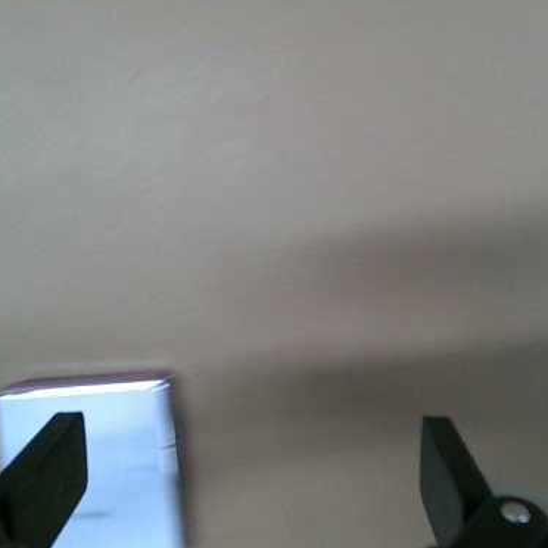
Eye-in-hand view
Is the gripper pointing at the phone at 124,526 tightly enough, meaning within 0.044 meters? No
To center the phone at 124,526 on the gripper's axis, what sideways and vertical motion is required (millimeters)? 64 millimeters left; 82 millimeters down
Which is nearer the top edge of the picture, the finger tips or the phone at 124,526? The finger tips
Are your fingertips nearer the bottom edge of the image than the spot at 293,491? No
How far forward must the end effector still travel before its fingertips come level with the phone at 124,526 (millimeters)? 75 millimeters
